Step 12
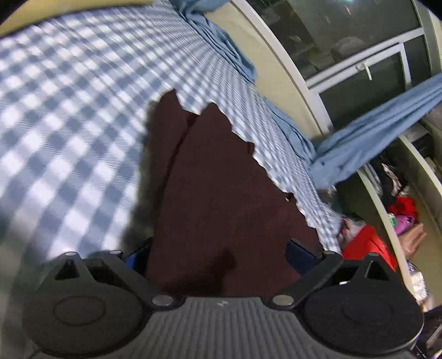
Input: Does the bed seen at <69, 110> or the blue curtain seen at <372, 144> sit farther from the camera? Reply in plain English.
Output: The blue curtain, it's more distant.
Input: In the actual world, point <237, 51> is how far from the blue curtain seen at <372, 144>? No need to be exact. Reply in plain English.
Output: Roughly 106 cm.
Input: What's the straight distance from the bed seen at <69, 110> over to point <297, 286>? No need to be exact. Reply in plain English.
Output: About 18 cm, straight-line.
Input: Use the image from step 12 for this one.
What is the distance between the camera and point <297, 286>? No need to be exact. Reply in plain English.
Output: Point <297, 286> sits about 7 cm away.
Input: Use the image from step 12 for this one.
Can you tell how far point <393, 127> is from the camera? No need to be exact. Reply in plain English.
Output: Around 103 cm.
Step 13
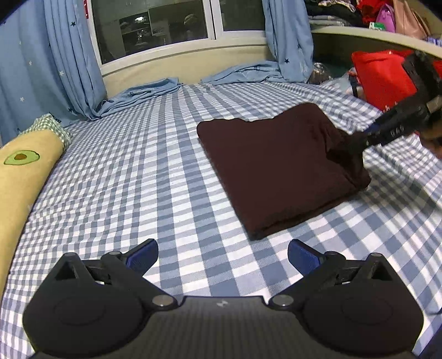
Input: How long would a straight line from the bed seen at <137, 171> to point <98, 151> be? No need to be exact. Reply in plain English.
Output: They're about 29 cm apart.
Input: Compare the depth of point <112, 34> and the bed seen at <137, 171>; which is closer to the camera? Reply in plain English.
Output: the bed seen at <137, 171>
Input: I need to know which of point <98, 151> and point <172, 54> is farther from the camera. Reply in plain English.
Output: Point <172, 54> is deeper.
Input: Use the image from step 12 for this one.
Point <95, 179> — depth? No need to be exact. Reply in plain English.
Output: I'd estimate 12 cm.
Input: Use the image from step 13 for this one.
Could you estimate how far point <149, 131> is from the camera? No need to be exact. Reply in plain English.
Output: Looks like 65 cm.
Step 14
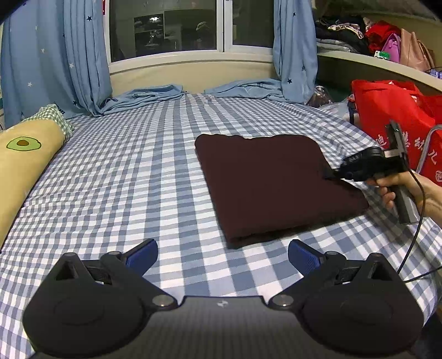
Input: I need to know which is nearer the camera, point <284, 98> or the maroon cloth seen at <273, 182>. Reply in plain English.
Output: The maroon cloth seen at <273, 182> sits closer.
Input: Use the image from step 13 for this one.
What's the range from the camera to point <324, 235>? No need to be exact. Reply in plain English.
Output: Roughly 26 cm.
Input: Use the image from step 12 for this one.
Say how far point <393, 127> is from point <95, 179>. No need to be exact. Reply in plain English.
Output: 166 cm
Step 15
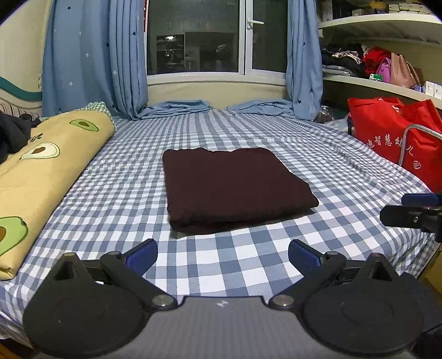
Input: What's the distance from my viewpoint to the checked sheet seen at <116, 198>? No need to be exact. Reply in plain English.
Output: Its depth is about 44 cm.
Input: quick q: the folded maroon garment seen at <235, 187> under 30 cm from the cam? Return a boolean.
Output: False
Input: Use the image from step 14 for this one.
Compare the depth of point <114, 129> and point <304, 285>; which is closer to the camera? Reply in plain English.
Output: That would be point <304, 285>.
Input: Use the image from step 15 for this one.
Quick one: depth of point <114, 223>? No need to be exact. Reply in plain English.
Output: I'd estimate 36 cm.
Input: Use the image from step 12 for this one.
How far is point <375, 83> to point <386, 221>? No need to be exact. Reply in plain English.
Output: It comes to 104 cm.
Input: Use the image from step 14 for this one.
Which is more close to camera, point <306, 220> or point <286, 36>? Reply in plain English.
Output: Point <306, 220> is the nearer one.
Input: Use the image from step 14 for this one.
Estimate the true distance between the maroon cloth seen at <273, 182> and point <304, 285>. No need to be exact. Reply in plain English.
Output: roughly 36 cm
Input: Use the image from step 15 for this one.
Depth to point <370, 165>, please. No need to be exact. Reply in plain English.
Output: Its depth is about 68 cm.
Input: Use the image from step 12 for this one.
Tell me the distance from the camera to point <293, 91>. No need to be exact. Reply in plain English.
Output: Point <293, 91> sits about 116 cm away.
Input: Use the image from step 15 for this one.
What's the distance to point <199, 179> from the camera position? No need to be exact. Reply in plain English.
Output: I'd say 45 cm.
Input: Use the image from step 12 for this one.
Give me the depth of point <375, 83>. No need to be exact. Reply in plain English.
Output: It's about 108 cm away.
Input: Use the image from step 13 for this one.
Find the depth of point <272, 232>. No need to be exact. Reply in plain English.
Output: I'd estimate 29 cm.
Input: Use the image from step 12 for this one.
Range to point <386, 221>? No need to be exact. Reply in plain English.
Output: Maybe 96 cm.
